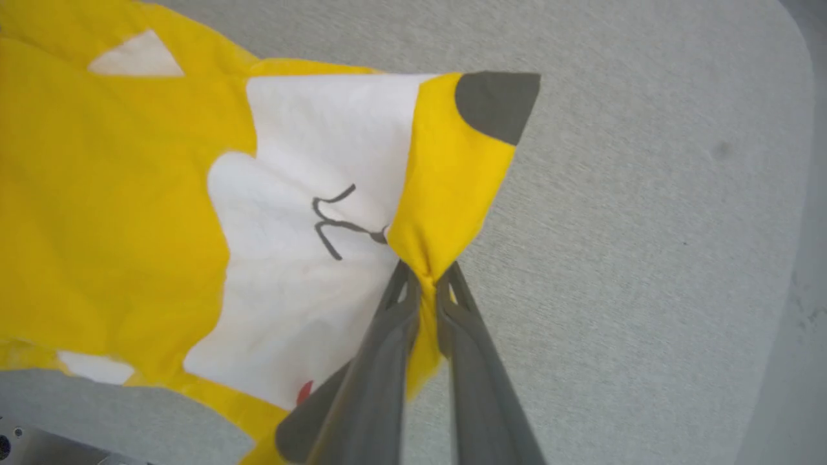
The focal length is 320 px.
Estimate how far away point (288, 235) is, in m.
0.147
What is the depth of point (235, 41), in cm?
14.9
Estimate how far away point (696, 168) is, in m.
0.206
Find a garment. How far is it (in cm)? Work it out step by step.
Location: (228, 181)
Edge pixels: (203, 402), (266, 59)
Size in the image = √((266 - 203)² + (402 - 59)²) = 349 px
Physical size ≈ 16.5 cm
Distance = focal length · physical size / size in the image = 320 · 16.5 / 349 = 15.1 cm
